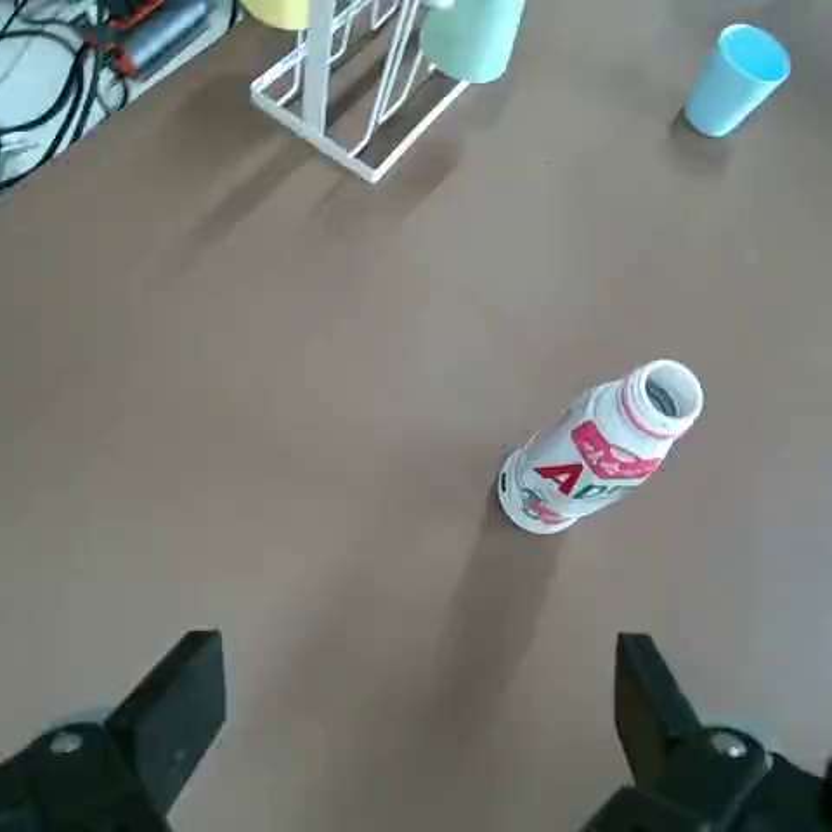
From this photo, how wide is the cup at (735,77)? 0.067 m.
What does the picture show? Two black gripper fingers are in front of an open white bottle, with a blue cup, a white wire rack holding cups, and some cables farther back.
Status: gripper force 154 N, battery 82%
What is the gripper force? 154 N
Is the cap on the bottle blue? There is no cap on the bottle; its top is open.
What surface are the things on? They are on a plain brownish-grey surface.
